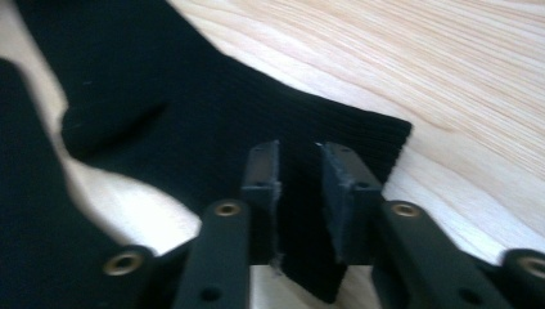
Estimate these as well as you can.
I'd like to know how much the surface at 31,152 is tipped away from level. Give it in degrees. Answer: 6 deg.
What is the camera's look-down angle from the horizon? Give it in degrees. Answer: 65 deg.
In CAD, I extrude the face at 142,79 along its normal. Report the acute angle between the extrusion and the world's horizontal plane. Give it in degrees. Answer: 84 deg.
